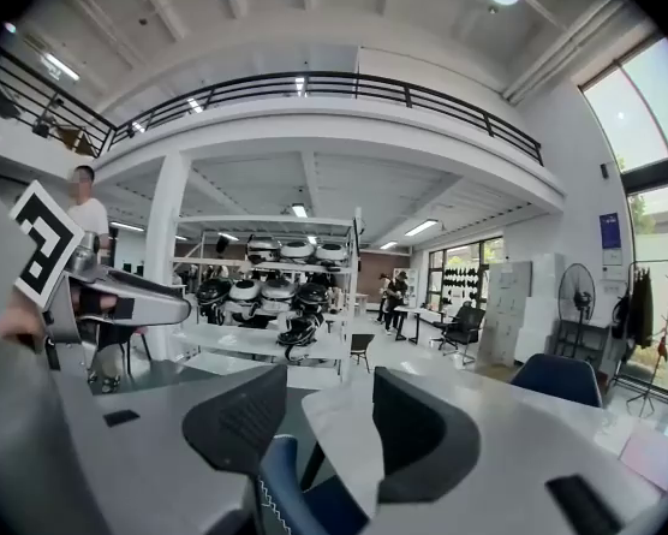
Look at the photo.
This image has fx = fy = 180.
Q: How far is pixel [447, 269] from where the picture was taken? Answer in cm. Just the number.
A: 483.9
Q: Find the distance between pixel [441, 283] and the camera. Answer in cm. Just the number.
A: 477.3
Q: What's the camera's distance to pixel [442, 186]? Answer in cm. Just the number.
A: 233.0
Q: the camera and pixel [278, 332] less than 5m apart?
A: yes
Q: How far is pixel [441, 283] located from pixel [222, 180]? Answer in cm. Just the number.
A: 578.5
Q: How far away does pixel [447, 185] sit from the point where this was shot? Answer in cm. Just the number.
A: 221.8
